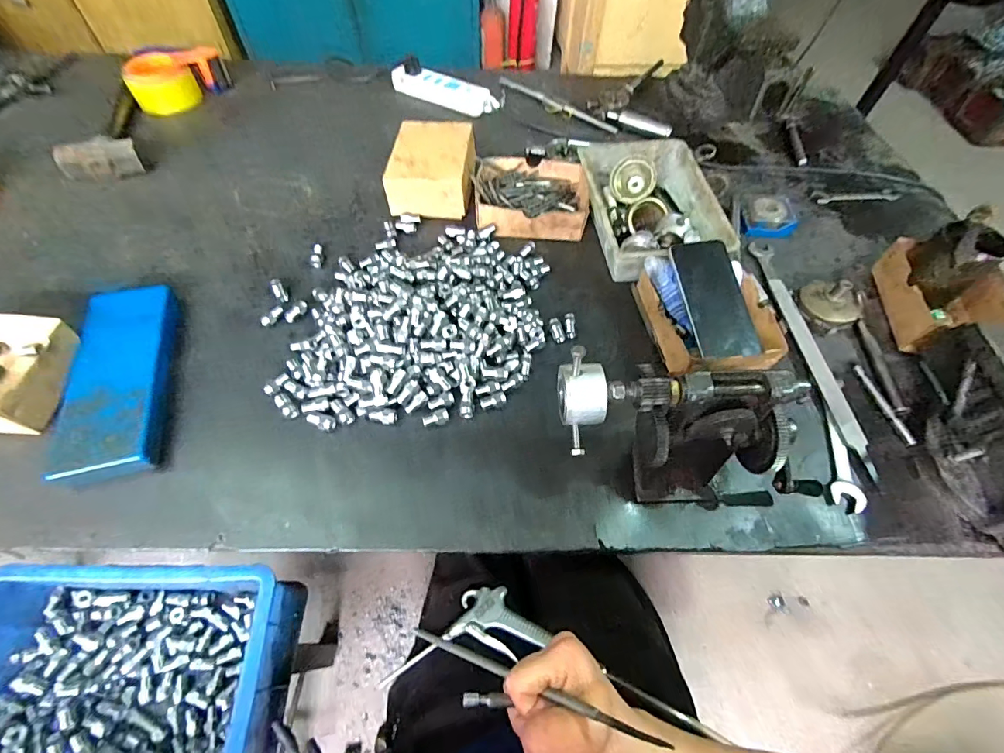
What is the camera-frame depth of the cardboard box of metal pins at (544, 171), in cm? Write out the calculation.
Opposite edges: (474, 199), (589, 199)
Real size across the line of sight ≈ 17.8 cm
Size in the image = 589 - 474 = 115 px
Focal length ≈ 440 px
Depth = focal length · real size / size in the image = 440 · 17.8 / 115 = 68.1 cm
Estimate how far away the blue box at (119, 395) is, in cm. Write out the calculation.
Opposite edges: (135, 287), (99, 481)
Real size across the line of sight ≈ 22.2 cm
Size in the image = √((135 - 99)² + (481 - 287)²) = 197 px
Depth = focal length · real size / size in the image = 440 · 22.2 / 197 = 49.6 cm
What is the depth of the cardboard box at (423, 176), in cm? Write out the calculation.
Opposite edges: (429, 121), (429, 219)
Real size across the line of sight ≈ 15.5 cm
Size in the image = 219 - 121 = 98 px
Depth = focal length · real size / size in the image = 440 · 15.5 / 98 = 69.6 cm
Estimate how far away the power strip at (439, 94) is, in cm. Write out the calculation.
Opposite edges: (390, 72), (498, 108)
Real size across the line of sight ≈ 21.9 cm
Size in the image = √((498 - 390)² + (108 - 72)²) = 114 px
Depth = focal length · real size / size in the image = 440 · 21.9 / 114 = 84.5 cm
